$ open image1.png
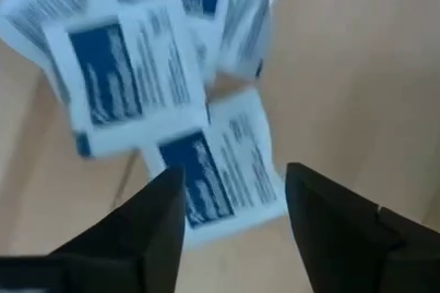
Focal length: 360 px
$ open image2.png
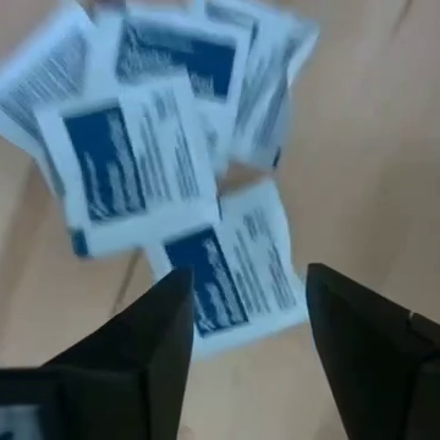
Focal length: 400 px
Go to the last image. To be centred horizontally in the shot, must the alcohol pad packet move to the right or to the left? right
